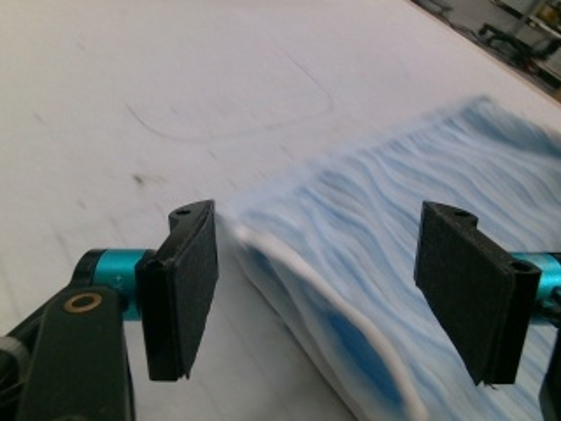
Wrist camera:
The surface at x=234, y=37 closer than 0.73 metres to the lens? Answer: Yes.
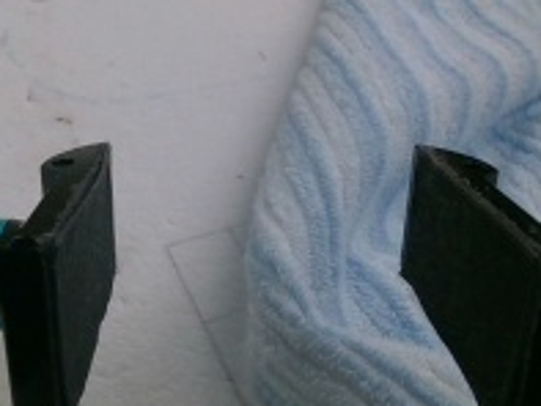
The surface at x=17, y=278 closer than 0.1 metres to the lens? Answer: Yes.
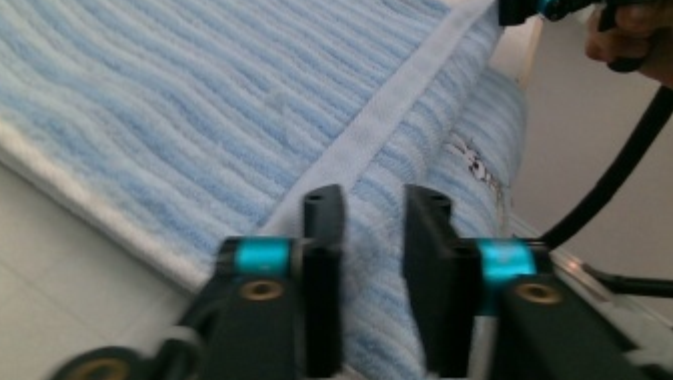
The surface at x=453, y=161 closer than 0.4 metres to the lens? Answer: Yes.
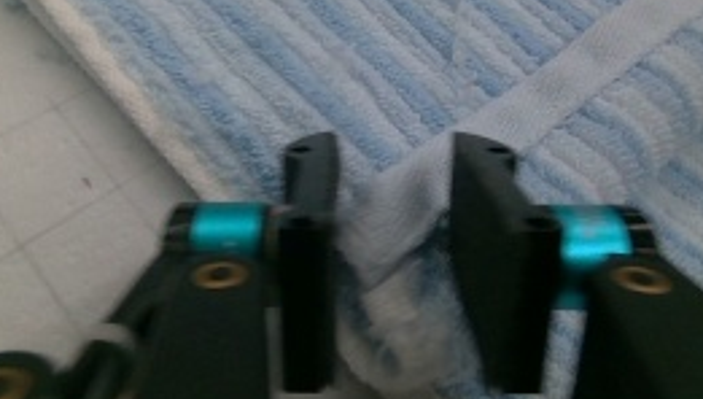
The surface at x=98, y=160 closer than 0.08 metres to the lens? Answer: No.
